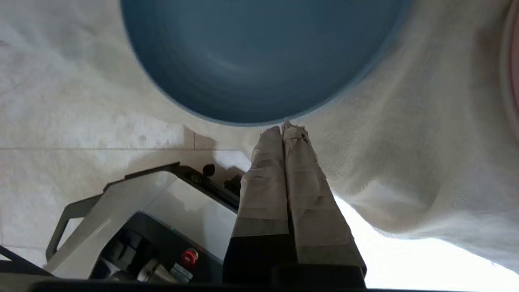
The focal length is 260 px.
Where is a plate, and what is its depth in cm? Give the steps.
Pixel: (249, 60)
Edge pixels: (140, 62), (375, 62)
Size in pixels = 375 - 140 = 235 px
Real size ≈ 15.7 cm
Depth = focal length * real size / size in pixels = 260 * 15.7 / 235 = 17.4 cm
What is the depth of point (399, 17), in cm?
14.2
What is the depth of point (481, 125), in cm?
13.5
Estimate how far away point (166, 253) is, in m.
0.498
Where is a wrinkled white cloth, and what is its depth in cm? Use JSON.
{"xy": [415, 144], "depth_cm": 15.6}
